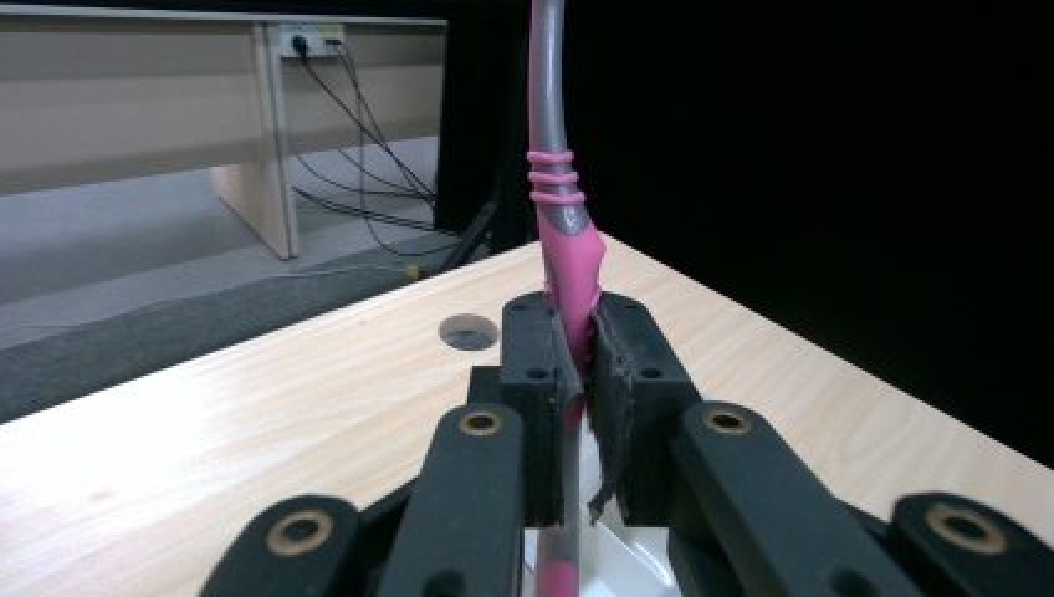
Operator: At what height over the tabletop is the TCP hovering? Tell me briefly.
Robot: The fingertips are 8.0 in off the tabletop.
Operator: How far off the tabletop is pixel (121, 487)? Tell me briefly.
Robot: Measured up from the tabletop, pixel (121, 487) is at 0.0 in.
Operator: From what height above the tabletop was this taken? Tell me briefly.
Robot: The lens's height over the tabletop is 10.7 in.
